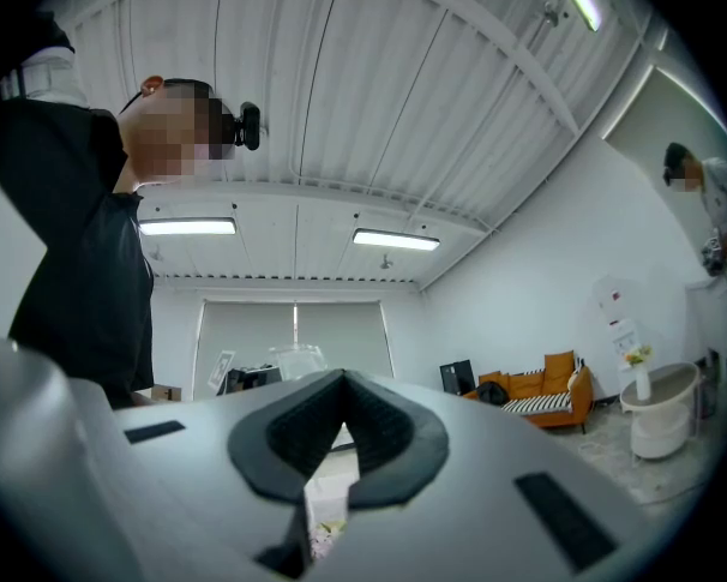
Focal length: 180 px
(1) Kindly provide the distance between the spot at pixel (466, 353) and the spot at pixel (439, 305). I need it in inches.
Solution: 42.8 inches
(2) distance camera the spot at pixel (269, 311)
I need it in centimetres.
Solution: 304.7 centimetres
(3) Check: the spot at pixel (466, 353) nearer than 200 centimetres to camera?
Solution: no
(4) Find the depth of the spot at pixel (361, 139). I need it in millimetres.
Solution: 1292 millimetres
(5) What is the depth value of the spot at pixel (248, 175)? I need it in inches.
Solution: 53.1 inches
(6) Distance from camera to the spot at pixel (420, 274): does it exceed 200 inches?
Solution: no
